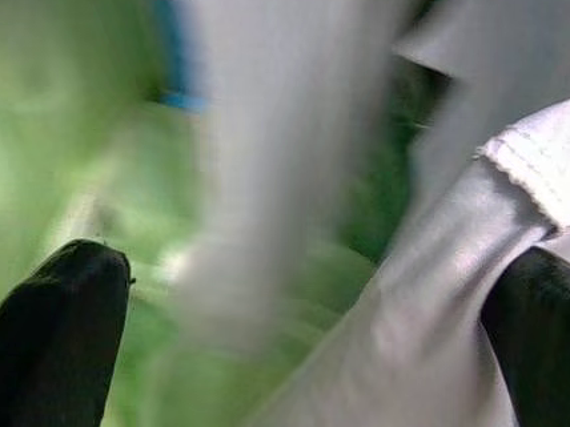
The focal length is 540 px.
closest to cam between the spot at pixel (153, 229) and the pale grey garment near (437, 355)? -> The pale grey garment near (437, 355)
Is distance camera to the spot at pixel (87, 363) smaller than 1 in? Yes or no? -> No
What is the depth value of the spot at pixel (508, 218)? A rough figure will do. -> 3 in
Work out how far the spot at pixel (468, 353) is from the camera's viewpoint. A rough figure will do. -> 4 in
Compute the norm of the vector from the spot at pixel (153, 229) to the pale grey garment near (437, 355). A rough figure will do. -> 6 in
